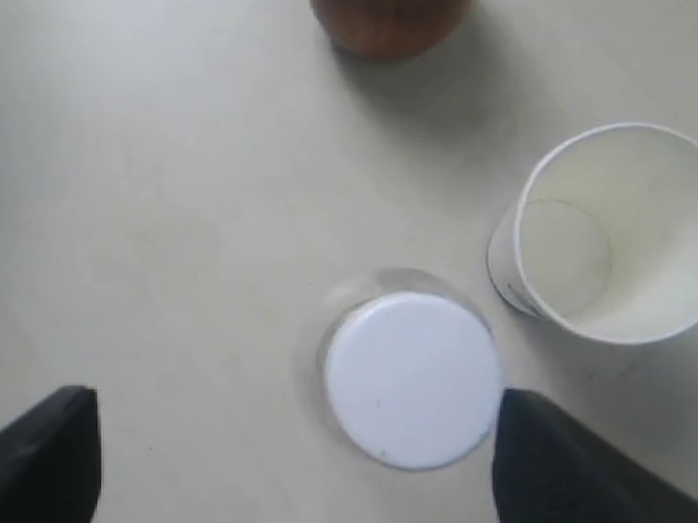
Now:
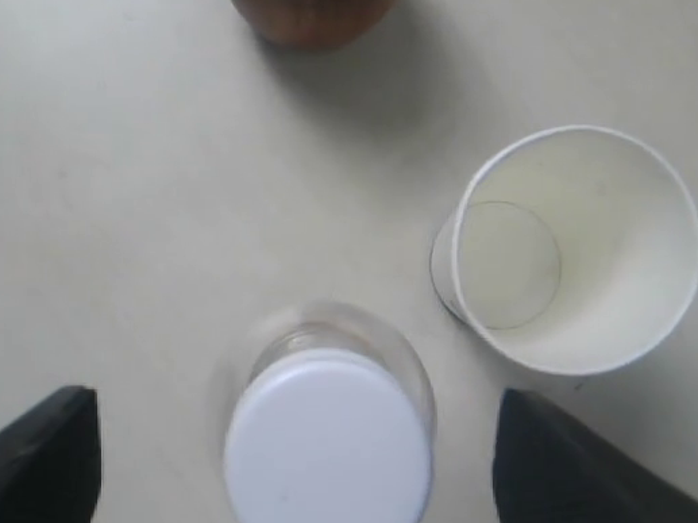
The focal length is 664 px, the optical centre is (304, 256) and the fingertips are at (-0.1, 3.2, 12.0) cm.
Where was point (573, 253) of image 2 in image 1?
[624, 248]
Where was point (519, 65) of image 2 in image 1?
[576, 75]
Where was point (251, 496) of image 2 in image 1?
[351, 402]
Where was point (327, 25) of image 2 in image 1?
[403, 36]
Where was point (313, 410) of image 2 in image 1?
[401, 335]
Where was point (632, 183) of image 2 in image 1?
[683, 178]
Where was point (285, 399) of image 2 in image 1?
[377, 326]
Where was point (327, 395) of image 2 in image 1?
[412, 323]
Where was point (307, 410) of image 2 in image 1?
[396, 335]
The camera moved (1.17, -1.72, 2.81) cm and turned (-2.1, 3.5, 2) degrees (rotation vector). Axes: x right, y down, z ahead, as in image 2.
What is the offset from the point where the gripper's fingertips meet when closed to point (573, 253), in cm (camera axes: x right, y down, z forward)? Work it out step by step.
In image 1: (624, 248)
Lens distortion: small
Corrected for the turn = (624, 248) rotated by (2.1, -3.5, -2) degrees = (575, 214)
Parallax in y = 214 - 253 = -39 px
Pixels from centre = 214 - 256 = -42 px
Depth = (focal length * move down - pixels from centre * move ahead) / parallax = (664 * (-1.72) - (-42) * 2.81) / (-39) = (-1142.08 - (-118.02)) / (-39) = -1024.06 / (-39) = 26.3 cm
Right of the camera = (x - centre x) * depth / focal length = (573 - 304) * 26.3 / 664 = 10.7 cm
Down from the camera = (y - centre y) * depth / focal length = (253 - 256) * 26.3 / 664 = -0.1 cm
Offset = (right, down, depth) - fingertips = (10.7, -0.1, 26.3) - (-0.1, 3.2, 12.0) = (10.8, -3.3, 14.3) cm
If I closed now, would that point be between the fingertips? no
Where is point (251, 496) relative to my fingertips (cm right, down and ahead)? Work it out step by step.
In image 1: (351, 402)
Lens distortion: small
Corrected for the turn = (351, 402) rotated by (2.1, -3.5, -2) degrees = (315, 375)
Parallax in y = 375 - 496 = -121 px
Pixels from centre = 375 - 256 = 119 px
Depth = (focal length * move down - pixels from centre * move ahead) / parallax = (664 * (-1.72) - 119 * 2.81) / (-121) = (-1142.08 - 334.39) / (-121) = -1476.47 / (-121) = 12.2 cm
Right of the camera = (x - centre x) * depth / focal length = (251 - 304) * 12.2 / 664 = -1.0 cm
Down from the camera = (y - centre y) * depth / focal length = (496 - 256) * 12.2 / 664 = 4.4 cm
Offset = (right, down, depth) - fingertips = (-1.0, 4.4, 12.2) - (-0.1, 3.2, 12.0) = (-0.9, 1.2, 0.2) cm
If I closed now, would that point be between the fingertips? maybe
